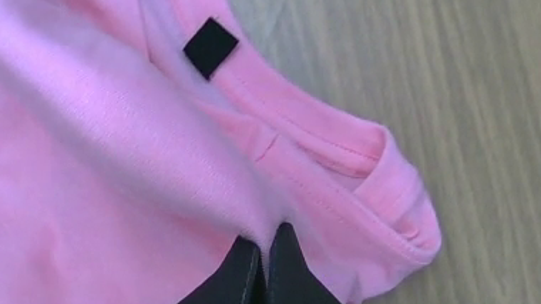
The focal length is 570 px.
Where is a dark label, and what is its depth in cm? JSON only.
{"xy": [211, 46], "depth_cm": 22.6}
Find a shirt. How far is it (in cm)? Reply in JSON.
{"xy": [17, 174], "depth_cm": 21.0}
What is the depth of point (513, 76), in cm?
23.8
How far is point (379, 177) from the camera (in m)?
0.217
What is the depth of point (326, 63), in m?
0.237
